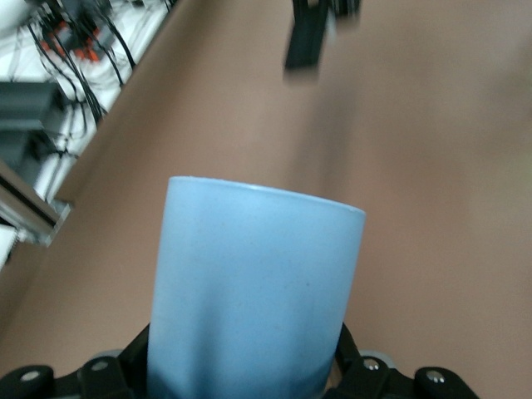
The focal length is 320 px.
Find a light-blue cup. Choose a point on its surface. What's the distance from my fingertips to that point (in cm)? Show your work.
Where the fingertips would meet: pixel (248, 324), depth ≈ 16.4 cm
Light-blue cup: pixel (255, 265), depth ≈ 8.9 cm
Forward = object depth - fingertip depth = 8.9 - 16.4 = -7.5 cm
Right of the fingertips ≈ 0.7 cm
Down from the fingertips ≈ -4.5 cm
Distance = √(forward² + right² + down²) = √((-7.5)² + 0.7² + (-4.5)²) = 8.8 cm
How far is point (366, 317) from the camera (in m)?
0.473
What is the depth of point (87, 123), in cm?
60.8
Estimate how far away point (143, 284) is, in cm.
47.7
